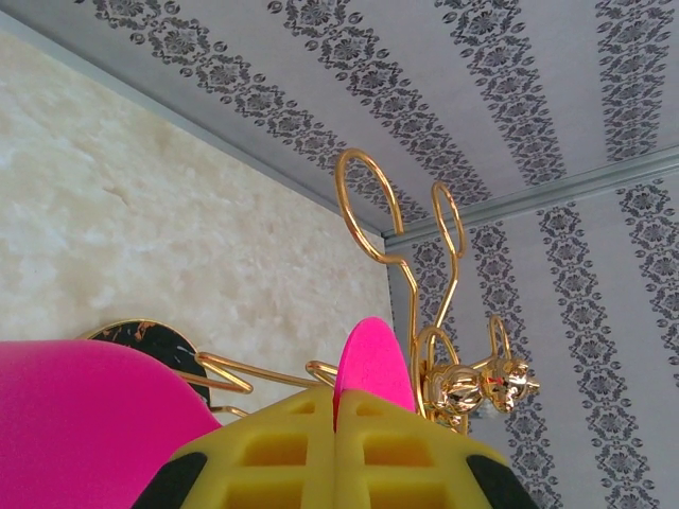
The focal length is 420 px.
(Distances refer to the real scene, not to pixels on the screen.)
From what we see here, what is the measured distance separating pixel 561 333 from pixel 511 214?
248 millimetres

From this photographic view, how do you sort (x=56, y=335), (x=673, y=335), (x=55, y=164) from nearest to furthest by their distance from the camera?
(x=56, y=335) < (x=55, y=164) < (x=673, y=335)

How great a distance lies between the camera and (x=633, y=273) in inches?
27.73

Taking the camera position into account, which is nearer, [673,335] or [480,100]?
[480,100]

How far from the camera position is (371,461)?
70 millimetres

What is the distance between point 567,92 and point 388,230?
46.5 cm

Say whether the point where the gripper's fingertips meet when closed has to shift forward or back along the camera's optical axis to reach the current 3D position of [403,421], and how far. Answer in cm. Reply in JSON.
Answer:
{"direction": "back", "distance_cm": 2.0}

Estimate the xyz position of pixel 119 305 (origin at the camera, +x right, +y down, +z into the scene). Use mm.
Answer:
(-198, 44, 385)

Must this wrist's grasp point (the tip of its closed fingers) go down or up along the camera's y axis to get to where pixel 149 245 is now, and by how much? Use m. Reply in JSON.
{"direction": "up", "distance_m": 0.047}

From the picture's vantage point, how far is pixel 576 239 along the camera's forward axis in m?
0.766

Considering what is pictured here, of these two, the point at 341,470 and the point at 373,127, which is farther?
the point at 373,127

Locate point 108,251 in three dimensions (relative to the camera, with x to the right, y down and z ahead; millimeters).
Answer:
(-209, -6, 388)

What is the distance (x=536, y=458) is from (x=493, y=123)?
1.886 feet

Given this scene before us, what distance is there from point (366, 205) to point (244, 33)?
0.446 meters

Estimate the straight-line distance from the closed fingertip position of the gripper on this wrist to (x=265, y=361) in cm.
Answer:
45.3

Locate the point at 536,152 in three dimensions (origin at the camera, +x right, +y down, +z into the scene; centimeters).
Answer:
(33.8, -17.5, 68.7)

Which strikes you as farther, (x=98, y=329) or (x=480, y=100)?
(x=480, y=100)

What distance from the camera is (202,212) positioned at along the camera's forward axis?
49.7 cm

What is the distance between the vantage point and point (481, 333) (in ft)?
2.712

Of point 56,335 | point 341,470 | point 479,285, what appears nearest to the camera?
point 341,470

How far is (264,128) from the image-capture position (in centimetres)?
57.8

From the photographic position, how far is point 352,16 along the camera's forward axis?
16.52 inches

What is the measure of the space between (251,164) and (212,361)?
1.430 ft

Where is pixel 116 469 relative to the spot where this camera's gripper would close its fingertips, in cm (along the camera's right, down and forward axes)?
(-6.3, 2.6, 2.5)

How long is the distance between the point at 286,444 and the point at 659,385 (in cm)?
80.3

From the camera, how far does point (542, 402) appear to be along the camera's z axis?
0.740 meters

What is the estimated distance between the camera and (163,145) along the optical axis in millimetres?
472
